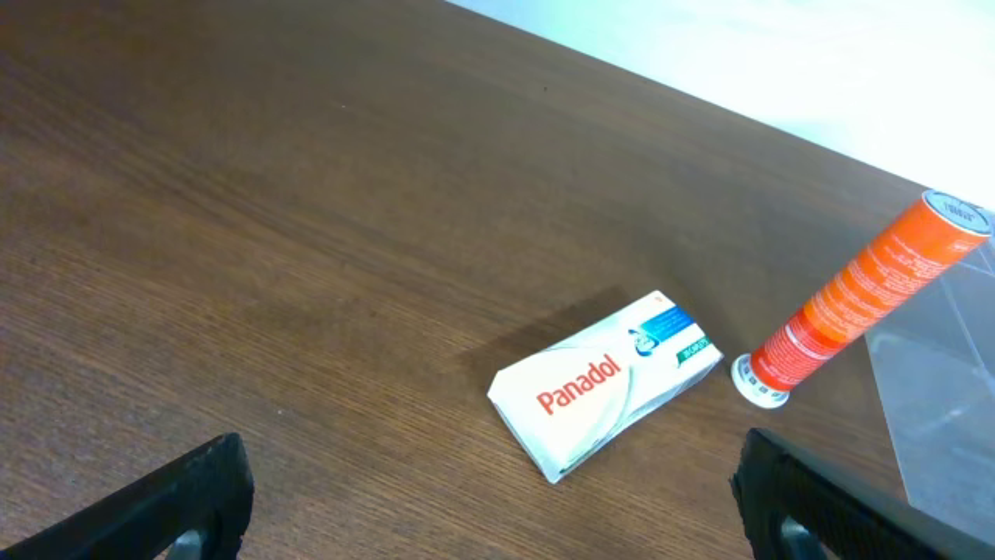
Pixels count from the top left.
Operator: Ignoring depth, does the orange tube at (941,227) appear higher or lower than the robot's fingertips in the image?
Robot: In the image, the orange tube at (941,227) appears higher than the robot's fingertips.
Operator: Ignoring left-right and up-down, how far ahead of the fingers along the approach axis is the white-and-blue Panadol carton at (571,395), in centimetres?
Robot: Approx. 11.3 centimeters.
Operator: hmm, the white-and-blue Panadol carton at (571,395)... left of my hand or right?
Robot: It's right for the white-and-blue Panadol carton at (571,395).
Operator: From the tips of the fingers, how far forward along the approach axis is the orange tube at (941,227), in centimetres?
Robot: 11.6 centimeters along the approach axis.
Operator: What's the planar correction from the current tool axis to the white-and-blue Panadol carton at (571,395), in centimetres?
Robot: Move 3.4 centimeters to the right and 7.6 centimeters down.
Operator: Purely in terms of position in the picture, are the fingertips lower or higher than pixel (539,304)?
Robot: In the picture, the fingertips appear lower than pixel (539,304).
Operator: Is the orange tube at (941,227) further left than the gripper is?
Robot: no
